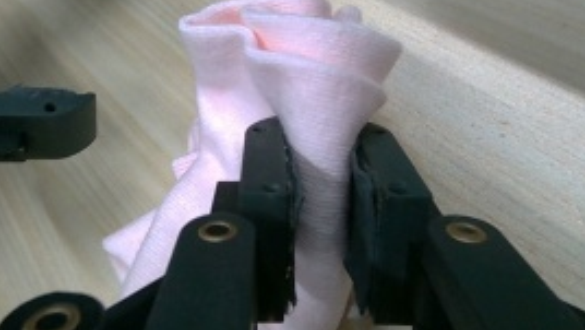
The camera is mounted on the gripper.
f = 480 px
Between point 132,197 and point 326,263, the one lying at greater depth is point 132,197.
As the crow flies, the pink cloth near 293,73 to point 494,147 is 6.5cm.
Between point 579,73 and point 276,178, the lens is nearest to point 276,178.
The pink cloth near 293,73 is at a depth of 7.6cm.
Taking point 252,110 as the reference, point 494,147 is farther away by 2.6cm.
Along the camera's viewing axis, point 372,92 is 8.0cm out.
